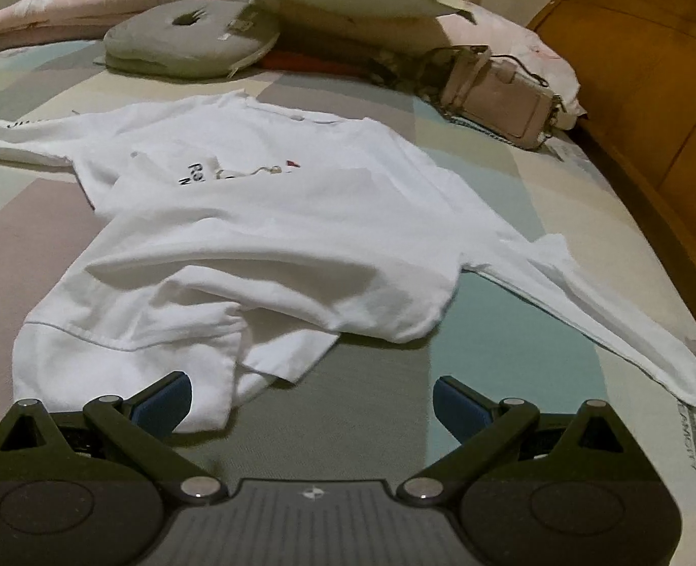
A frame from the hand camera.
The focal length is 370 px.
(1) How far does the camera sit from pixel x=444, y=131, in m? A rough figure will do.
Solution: 0.56 meters.
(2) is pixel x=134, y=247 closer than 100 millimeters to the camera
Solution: No.
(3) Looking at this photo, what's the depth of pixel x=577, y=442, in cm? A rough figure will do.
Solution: 6 centimeters.
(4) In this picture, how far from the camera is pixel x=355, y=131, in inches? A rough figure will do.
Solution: 17 inches.
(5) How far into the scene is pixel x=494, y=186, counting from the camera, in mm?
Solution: 462 millimeters.
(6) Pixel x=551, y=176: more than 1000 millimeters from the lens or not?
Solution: No.
